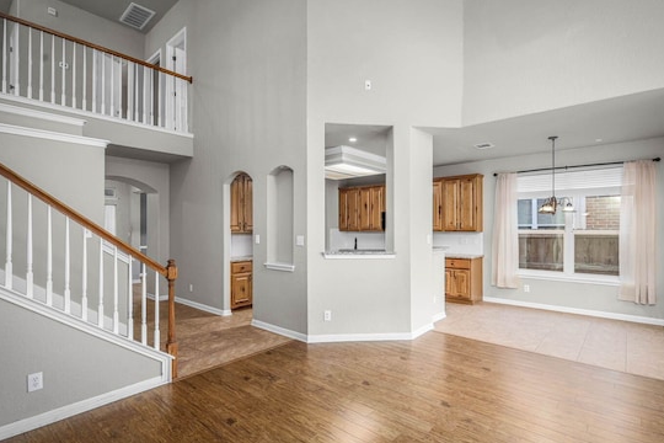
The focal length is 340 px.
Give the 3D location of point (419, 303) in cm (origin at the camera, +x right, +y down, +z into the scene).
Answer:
(115, 106, 441)

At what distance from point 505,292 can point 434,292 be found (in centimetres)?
207

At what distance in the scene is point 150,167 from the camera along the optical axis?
6467 millimetres

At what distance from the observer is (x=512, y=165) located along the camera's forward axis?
603 cm

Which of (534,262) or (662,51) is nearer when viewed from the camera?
(662,51)

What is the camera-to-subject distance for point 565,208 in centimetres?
528

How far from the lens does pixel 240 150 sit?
515cm

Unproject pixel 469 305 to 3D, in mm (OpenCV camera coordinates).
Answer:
(2458, 1504, 6031)

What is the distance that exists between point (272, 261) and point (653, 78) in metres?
4.58

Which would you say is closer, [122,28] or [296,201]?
[296,201]

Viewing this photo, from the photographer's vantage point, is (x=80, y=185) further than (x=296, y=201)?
No

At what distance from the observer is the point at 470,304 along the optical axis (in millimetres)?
6072

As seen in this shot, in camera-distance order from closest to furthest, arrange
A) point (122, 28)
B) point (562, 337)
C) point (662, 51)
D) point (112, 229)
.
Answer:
point (662, 51) < point (562, 337) < point (122, 28) < point (112, 229)

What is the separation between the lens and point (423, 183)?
4.50 m

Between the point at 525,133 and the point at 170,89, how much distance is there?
5748 millimetres

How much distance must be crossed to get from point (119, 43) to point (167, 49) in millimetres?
1351

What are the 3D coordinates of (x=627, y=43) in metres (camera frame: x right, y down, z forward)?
(2.86, -1.71, 3.18)

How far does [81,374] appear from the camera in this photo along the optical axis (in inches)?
105

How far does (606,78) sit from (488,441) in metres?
3.51

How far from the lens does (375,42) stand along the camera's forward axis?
419 cm

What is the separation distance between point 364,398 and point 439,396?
0.63 metres

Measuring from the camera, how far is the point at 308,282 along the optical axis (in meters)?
4.21

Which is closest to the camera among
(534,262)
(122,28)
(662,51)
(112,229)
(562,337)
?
(662,51)
